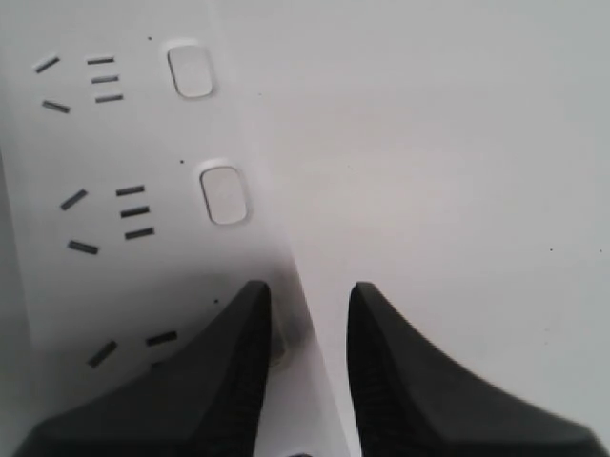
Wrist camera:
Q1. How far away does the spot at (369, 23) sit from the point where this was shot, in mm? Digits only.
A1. 209

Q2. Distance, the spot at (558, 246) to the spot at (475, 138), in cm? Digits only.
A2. 5.8

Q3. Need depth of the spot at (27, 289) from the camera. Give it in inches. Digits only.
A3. 4.7

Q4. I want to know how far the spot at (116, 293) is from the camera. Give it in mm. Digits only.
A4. 125

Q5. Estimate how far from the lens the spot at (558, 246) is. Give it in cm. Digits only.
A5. 20.4

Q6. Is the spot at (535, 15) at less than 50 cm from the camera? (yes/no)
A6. yes

